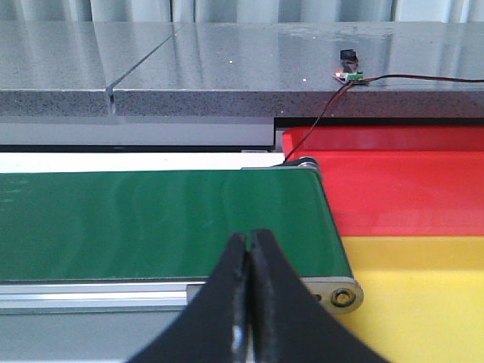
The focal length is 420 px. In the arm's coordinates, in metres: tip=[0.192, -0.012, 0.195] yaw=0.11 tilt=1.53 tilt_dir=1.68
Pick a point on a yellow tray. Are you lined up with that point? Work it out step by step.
Yellow tray: pixel (442, 291)
Going straight down, the gripper lands: below the picture
Gap right in the picture ~ 0.147 m
Gap up in the picture ~ 0.182 m
Picture right, in the arm's axes = (cos(yaw), sin(yaw)) = (cos(0.11), sin(0.11)) = (0.994, 0.110)
Picture up, in the arm's axes = (-sin(yaw), cos(yaw)) = (-0.110, 0.994)
Move = gap right * picture right + gap up * picture up = 0.147 * (0.994, 0.110) + 0.182 * (-0.110, 0.994) = (0.126, 0.197) m
Target = tip + move = (0.192, -0.012) + (0.126, 0.197) = (0.318, 0.185) m
Distance to move = sqrt(0.126**2 + 0.197**2) = 0.234 m
Lined up (within 0.02 m)? 0.234 >= 0.02, so no
